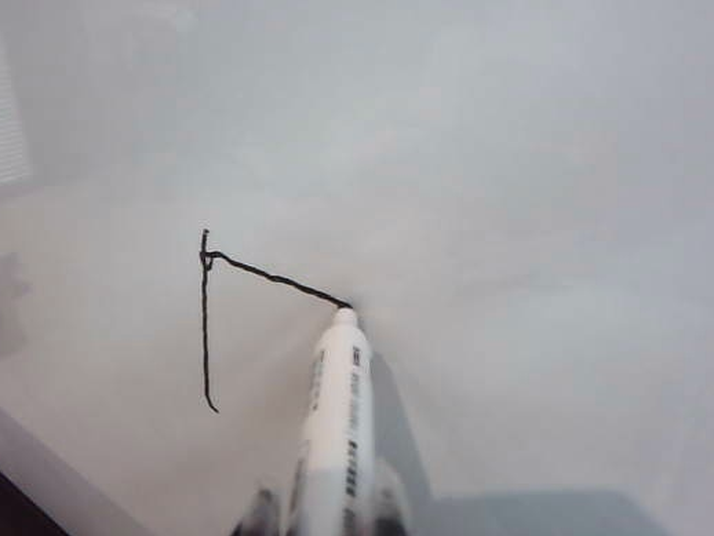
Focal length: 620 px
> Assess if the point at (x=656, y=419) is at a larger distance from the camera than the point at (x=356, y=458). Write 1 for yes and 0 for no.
1
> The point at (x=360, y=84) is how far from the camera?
About 0.151 metres
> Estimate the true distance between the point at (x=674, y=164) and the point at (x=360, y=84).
About 0.073 metres
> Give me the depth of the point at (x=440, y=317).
About 0.164 metres
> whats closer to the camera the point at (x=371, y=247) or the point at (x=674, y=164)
The point at (x=674, y=164)
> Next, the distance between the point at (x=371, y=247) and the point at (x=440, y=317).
About 0.027 metres
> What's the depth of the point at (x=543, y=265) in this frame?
About 0.139 metres
